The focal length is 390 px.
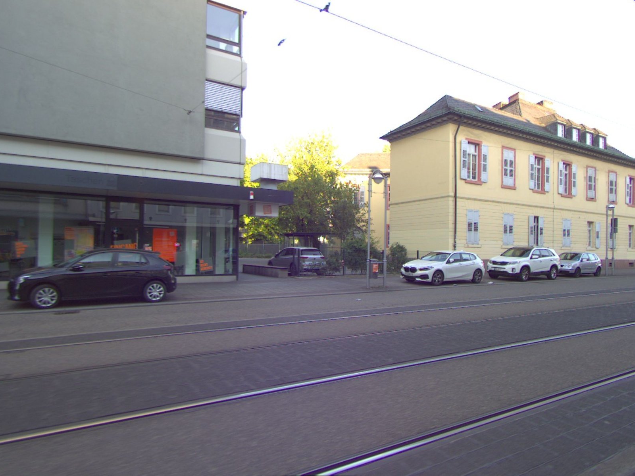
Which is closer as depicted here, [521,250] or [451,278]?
[451,278]

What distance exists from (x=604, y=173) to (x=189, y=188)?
1352 inches

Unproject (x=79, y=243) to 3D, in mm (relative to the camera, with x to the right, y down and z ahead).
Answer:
(-8473, 189, 13969)

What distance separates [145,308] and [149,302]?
4.11 ft

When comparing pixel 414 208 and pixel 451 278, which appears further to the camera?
pixel 414 208

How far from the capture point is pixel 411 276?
16879 mm

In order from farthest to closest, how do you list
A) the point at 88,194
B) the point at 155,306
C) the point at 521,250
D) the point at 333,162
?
the point at 333,162
the point at 521,250
the point at 88,194
the point at 155,306

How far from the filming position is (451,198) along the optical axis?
76.1 feet

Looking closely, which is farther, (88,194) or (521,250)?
(521,250)

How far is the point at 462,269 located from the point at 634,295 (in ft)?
22.2

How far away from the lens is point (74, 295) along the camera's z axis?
396 inches

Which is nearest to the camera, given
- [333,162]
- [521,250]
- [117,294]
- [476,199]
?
[117,294]

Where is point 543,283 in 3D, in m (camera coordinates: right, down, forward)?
(10.11, 1.93, 17.40)

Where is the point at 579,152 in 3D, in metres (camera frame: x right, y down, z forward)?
(20.43, -6.42, 30.44)

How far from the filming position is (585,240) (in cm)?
3139

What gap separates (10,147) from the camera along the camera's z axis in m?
12.9

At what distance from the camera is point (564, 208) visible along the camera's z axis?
29.5 metres

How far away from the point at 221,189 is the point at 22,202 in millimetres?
8317

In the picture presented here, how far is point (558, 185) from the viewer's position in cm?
2906

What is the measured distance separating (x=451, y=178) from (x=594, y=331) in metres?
17.7

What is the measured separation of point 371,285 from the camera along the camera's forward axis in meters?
15.3

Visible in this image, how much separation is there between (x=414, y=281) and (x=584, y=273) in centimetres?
1321

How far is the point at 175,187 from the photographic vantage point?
13.7m
